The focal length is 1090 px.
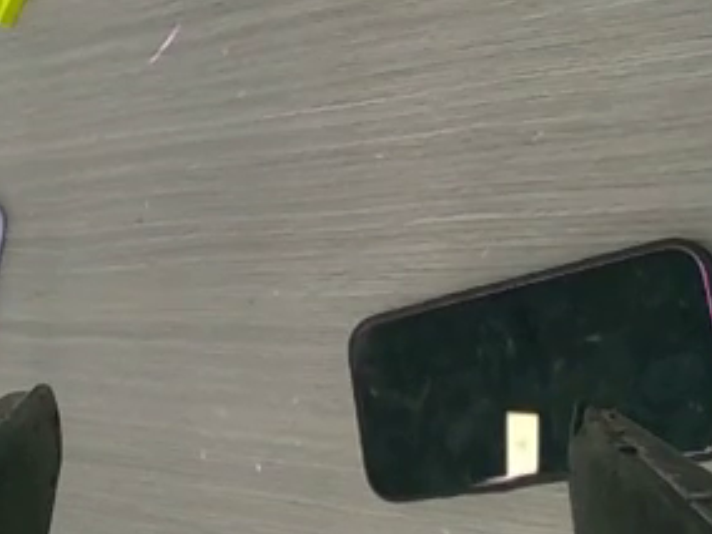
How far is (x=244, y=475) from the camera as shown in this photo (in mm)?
487

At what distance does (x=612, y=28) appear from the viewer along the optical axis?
40.2 centimetres

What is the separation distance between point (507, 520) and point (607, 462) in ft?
0.956

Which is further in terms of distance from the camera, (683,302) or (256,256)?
(256,256)

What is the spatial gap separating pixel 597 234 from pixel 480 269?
0.164ft

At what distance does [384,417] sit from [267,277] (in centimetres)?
9.5

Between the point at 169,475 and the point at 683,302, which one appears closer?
the point at 683,302

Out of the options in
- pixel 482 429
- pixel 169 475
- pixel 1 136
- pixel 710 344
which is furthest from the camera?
pixel 1 136

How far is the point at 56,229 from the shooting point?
0.581 metres

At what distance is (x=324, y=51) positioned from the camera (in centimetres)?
48.1

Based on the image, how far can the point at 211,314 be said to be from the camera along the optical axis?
507 millimetres

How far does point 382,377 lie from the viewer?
0.435 meters

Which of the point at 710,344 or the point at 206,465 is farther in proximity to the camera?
the point at 206,465

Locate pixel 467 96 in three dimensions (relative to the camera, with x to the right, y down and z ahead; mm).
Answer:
(44, -68, 436)

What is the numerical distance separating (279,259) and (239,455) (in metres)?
0.091

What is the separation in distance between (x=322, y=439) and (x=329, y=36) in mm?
176

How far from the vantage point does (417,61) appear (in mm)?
452

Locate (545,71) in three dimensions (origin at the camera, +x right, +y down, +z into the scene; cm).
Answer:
(7.2, -7.4, 41.7)

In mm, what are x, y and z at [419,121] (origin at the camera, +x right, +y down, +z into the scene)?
(26, -59, 448)

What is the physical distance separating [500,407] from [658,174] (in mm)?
101

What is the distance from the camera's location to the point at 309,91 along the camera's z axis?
1.589ft

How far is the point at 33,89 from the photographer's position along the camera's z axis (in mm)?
604

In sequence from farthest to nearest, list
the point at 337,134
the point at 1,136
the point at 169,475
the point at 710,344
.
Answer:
the point at 1,136 → the point at 169,475 → the point at 337,134 → the point at 710,344
